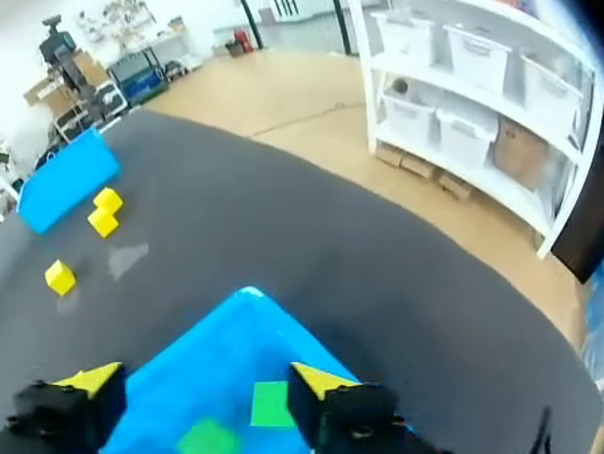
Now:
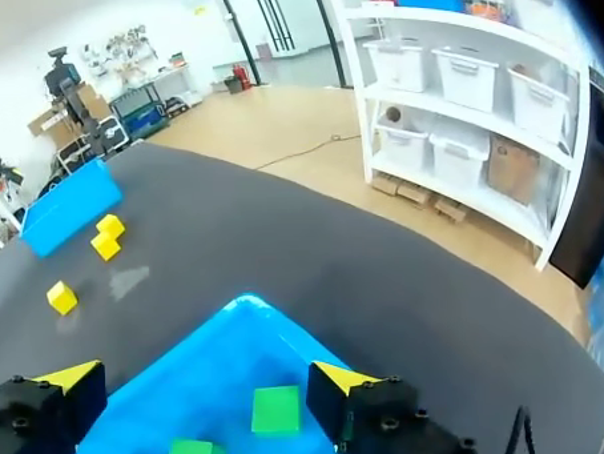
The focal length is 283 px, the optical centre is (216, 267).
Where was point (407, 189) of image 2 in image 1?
[412, 162]
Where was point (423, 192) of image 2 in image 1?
[428, 166]
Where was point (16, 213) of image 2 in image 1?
[14, 184]
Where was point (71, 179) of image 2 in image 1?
[68, 149]
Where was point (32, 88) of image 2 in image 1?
[27, 57]
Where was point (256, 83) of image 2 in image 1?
[257, 47]
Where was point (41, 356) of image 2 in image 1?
[42, 338]
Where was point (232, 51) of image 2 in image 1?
[233, 15]
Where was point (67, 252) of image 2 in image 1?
[64, 228]
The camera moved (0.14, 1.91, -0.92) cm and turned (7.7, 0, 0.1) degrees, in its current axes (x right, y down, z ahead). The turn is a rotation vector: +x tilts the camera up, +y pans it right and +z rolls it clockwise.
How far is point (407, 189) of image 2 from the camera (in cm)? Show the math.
Same point in image 1: (412, 162)
Lens distortion: too large to triangulate
Depth by eye ≈ 115.3 cm
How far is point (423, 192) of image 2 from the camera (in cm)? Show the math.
Same point in image 1: (428, 166)
Lens distortion: too large to triangulate
Depth by eye ≈ 110.0 cm
